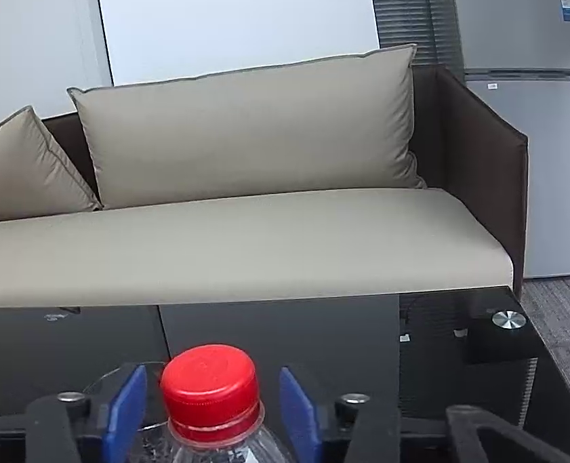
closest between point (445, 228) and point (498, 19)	point (445, 228)
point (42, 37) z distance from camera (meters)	1.74
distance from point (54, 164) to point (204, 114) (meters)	0.53
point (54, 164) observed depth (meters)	1.51
